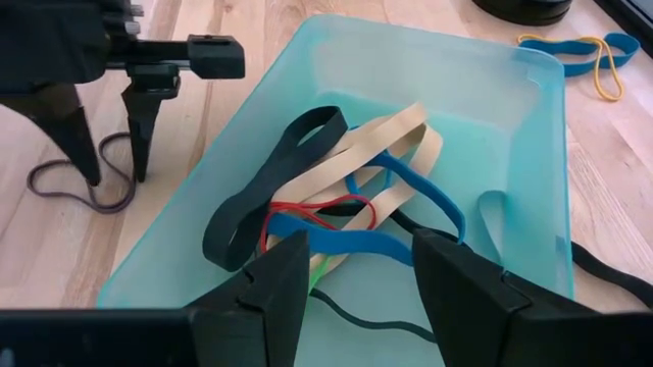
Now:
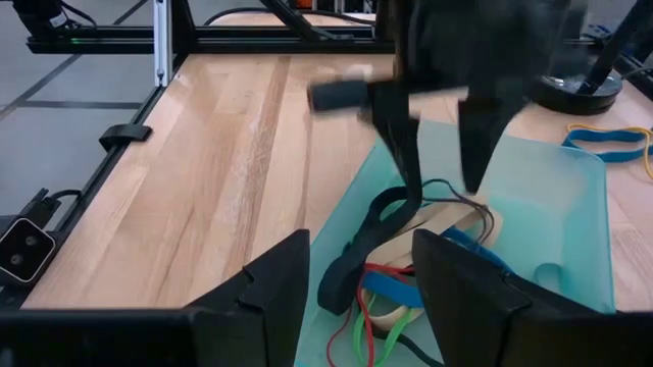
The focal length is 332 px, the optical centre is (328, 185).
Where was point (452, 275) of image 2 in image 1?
on the gripper
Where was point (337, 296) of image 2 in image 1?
[229, 245]
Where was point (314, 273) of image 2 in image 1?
[208, 219]
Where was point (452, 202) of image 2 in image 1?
[383, 121]
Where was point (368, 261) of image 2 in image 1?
[275, 199]
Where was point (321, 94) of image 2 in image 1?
moved
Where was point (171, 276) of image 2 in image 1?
[11, 236]
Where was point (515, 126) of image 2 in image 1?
[462, 33]
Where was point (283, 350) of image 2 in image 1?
on the gripper
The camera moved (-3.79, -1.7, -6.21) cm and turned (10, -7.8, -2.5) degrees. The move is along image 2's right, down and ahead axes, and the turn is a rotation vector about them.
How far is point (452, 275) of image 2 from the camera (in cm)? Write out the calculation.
Same point in image 1: it moves with the camera, so can't triangulate
Depth by eye ≈ 7.8 cm
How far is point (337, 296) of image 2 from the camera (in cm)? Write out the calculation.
Same point in image 1: (229, 245)
Lens distortion: small
With the camera's turn undone = (229, 245) rotated by (-10, 7.8, 2.5) degrees = (269, 301)
Parallax in x = 269 − 337 = -68 px
Pixels from centre = 269 − 328 = -59 px
Depth = (focal length × move right − pixels from centre × move ahead) / parallax = (332 × (-3.79) − (-59) × (-6.21)) / (-68) = (-1258.28 − 366.39) / (-68) = -1624.67 / (-68) = 23.9 cm
